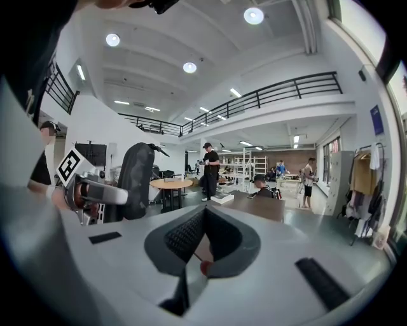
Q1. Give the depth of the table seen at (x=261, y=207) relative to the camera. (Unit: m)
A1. 0.91 m

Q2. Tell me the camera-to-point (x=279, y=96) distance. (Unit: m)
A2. 2.09 m

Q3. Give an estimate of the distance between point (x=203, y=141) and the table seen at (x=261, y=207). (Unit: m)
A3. 3.94 m

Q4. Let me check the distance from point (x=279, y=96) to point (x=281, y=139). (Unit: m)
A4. 2.78 m

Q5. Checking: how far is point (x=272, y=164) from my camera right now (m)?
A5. 5.70 m

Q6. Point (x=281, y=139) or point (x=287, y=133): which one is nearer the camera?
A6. point (x=287, y=133)

